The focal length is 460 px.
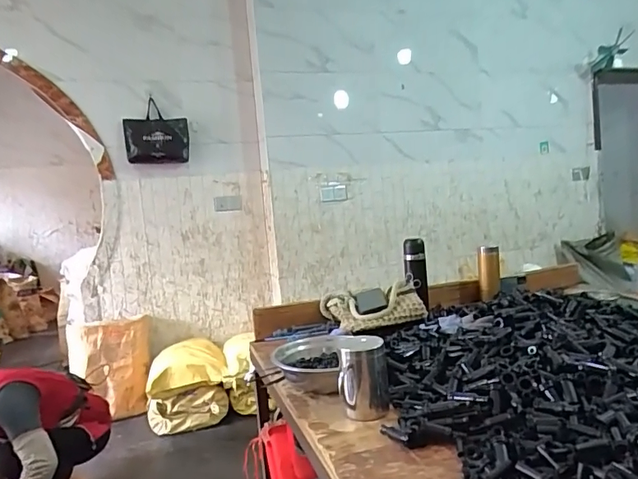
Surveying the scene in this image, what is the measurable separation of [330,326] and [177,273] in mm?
1702

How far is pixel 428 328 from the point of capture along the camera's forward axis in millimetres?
1079

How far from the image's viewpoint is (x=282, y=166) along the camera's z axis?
2.94 metres

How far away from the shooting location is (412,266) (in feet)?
4.42

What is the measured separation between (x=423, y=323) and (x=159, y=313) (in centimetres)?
192.7

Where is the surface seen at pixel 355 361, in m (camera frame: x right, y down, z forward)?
(0.058, 0.193, 0.729)

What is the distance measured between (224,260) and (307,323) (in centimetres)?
157.8

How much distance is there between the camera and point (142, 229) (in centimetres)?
263.5

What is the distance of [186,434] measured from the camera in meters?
2.20

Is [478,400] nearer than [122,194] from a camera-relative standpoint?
Yes

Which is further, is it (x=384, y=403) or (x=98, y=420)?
(x=98, y=420)

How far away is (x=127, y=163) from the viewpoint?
8.349 feet

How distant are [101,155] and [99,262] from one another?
1.933 feet

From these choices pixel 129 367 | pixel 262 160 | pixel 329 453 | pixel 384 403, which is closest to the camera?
pixel 329 453

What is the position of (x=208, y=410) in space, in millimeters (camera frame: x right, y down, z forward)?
(-537, 828, 2238)

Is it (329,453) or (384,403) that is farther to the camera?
(384,403)

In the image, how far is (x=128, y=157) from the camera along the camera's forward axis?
97.99 inches

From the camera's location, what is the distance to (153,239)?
8.693 feet

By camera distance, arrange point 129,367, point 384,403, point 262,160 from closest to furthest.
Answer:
point 384,403 < point 129,367 < point 262,160

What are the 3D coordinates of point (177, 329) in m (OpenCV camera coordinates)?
(-0.803, 0.513, 2.626)

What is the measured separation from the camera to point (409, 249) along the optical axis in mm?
1303

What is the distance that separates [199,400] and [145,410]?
284 millimetres

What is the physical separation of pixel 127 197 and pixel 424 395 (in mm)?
2310
